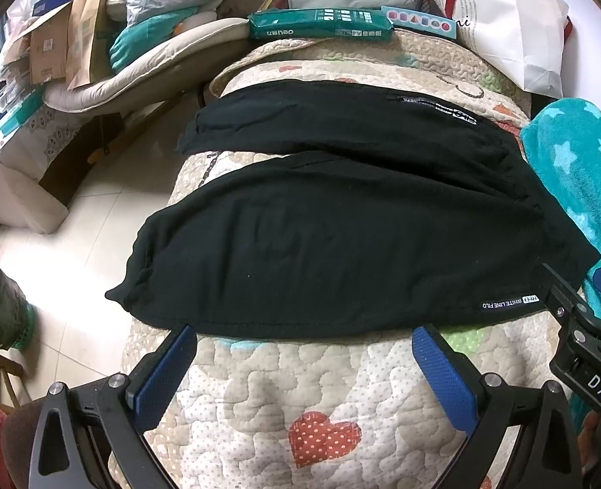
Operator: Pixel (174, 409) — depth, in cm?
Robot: 14 cm.
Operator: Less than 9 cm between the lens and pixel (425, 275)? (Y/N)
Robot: N.
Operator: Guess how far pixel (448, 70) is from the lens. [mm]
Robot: 444 mm.
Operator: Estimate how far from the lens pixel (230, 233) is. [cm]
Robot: 21 cm.
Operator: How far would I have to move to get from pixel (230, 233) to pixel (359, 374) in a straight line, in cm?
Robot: 15 cm.
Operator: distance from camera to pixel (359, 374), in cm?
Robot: 15 cm.
